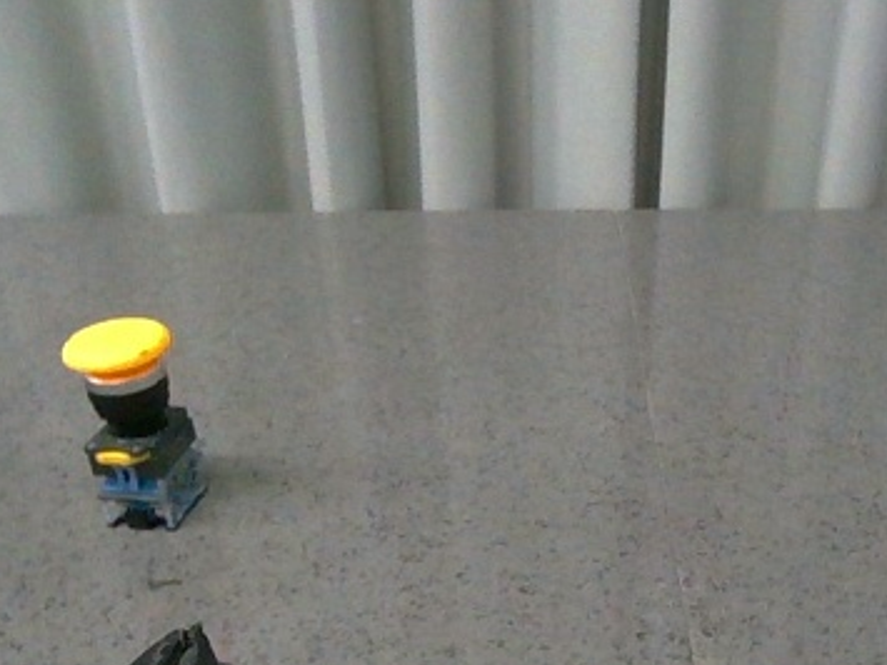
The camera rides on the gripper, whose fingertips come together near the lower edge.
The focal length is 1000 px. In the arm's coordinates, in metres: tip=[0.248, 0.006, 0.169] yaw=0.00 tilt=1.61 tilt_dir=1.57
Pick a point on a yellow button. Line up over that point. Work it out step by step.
Yellow button: at (121, 348)
Where the gripper would land: below the picture
Error right in the picture ≈ -0.150 m
Error up in the picture ≈ 0.251 m
Picture right, in the arm's axes = (cos(yaw), sin(yaw)) = (cos(0.00), sin(0.00)) = (1.000, 0.000)
Picture up, in the arm's axes = (-sin(yaw), cos(yaw)) = (0.000, 1.000)
Move = error right × picture right + error up × picture up = -0.150 × (1.000, 0.000) + 0.251 × (0.000, 1.000) = (-0.150, 0.251) m
New position = tip + move = (0.248, 0.006) + (-0.150, 0.251) = (0.098, 0.257) m
Length of the move = √((-0.150)² + 0.251²) = 0.292 m
Lined up before the move (within 0.02 m)? 0.292 ≥ 0.02, so no
